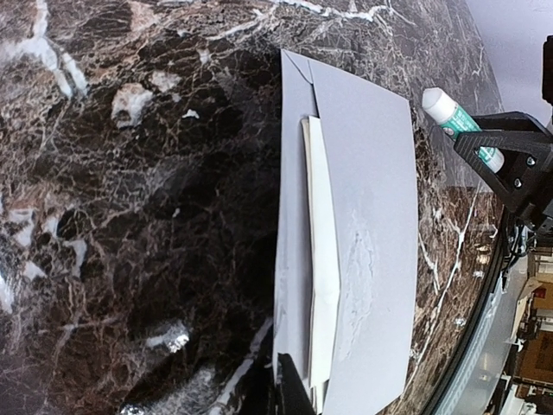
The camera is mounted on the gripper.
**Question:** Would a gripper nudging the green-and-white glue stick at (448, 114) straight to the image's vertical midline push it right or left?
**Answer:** left

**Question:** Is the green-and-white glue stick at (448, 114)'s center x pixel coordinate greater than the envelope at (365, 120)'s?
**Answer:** yes

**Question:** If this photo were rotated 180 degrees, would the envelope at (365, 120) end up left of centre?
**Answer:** yes

